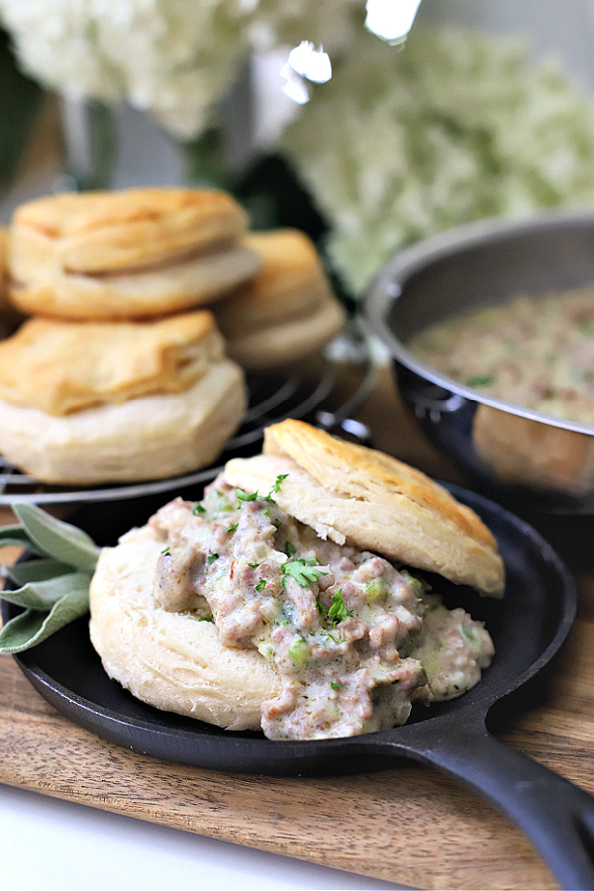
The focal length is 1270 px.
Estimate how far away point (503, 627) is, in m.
0.338
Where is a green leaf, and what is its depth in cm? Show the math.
Location: (57, 537)
Endpoints: (13, 506), (95, 563)
Apparent size = √((95 − 13)² + (563 − 506)²) = 100 px
True size ≈ 2.8 cm
Depth = focal length × true size / apparent size = 1270 × 2.8 / 100 = 35.6 cm
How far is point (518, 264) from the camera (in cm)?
49.1
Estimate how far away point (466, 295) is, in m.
0.485
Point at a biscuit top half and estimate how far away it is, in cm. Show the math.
Location: (371, 503)
Endpoints: (233, 459), (502, 566)
Apparent size = √((502 − 233)² + (566 − 459)²) = 289 px
True size ≈ 7.4 cm
Depth = focal length × true size / apparent size = 1270 × 7.4 / 289 = 32.5 cm
